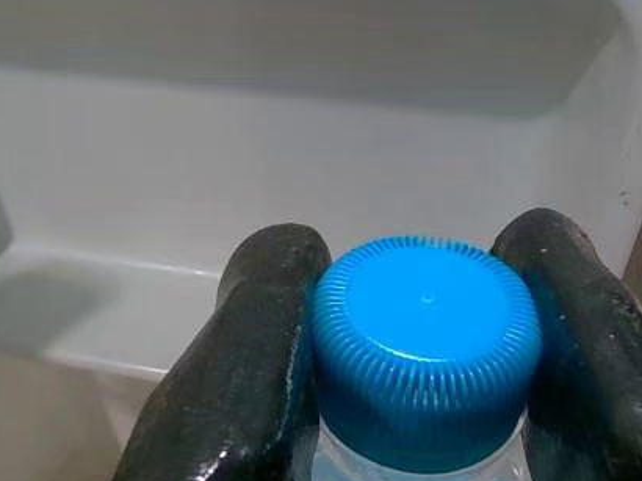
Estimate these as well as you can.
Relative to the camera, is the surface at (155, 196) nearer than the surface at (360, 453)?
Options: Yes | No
No
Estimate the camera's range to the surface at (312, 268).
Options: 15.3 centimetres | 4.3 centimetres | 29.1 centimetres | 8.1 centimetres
8.1 centimetres
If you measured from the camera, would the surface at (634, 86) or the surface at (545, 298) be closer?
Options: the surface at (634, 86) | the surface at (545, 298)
the surface at (545, 298)
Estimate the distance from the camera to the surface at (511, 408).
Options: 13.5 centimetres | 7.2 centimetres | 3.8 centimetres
7.2 centimetres
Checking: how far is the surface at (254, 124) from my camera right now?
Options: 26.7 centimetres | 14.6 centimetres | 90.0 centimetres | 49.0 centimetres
26.7 centimetres
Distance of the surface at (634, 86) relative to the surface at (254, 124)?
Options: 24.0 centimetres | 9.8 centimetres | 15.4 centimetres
15.4 centimetres
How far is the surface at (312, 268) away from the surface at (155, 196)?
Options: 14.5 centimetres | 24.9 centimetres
24.9 centimetres
